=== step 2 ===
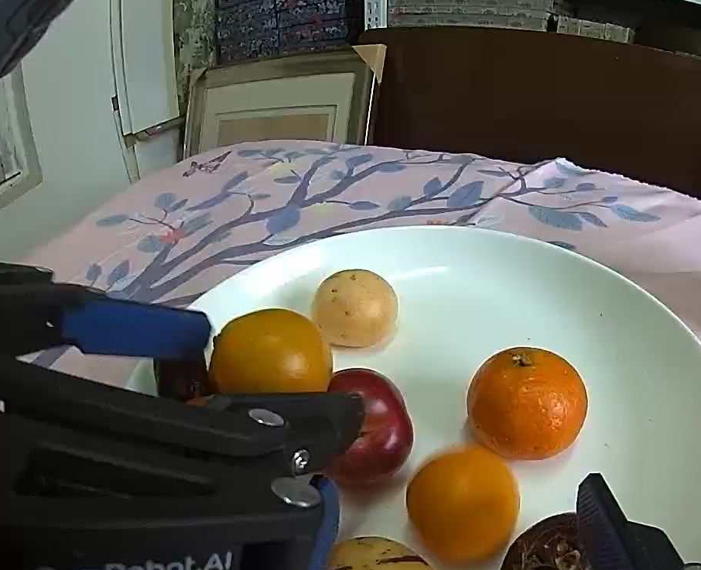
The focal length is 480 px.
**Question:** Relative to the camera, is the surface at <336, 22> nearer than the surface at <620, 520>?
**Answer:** no

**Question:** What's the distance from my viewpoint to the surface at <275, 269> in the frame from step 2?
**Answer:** 26.9 cm

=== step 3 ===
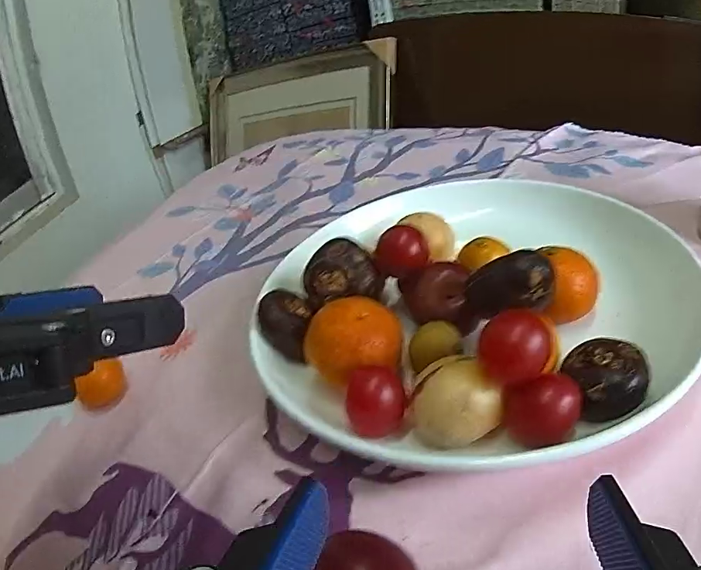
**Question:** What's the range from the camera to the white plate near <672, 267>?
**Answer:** 23.2 cm

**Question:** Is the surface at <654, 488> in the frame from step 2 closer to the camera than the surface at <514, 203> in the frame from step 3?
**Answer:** yes

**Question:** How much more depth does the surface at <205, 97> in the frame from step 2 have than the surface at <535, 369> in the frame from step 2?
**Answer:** 118.7 cm

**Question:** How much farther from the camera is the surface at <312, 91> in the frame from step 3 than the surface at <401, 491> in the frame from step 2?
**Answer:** 110.1 cm

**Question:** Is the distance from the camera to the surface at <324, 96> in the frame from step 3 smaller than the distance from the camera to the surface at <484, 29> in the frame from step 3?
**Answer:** no

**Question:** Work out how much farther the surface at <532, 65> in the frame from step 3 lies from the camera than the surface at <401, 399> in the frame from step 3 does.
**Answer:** 78.4 cm

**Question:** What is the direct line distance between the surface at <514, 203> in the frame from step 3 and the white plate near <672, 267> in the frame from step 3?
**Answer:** 13.3 cm

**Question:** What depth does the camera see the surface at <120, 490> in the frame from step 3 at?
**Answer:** 23.0 cm

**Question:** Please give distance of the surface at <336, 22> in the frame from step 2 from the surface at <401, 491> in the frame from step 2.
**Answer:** 130.9 cm

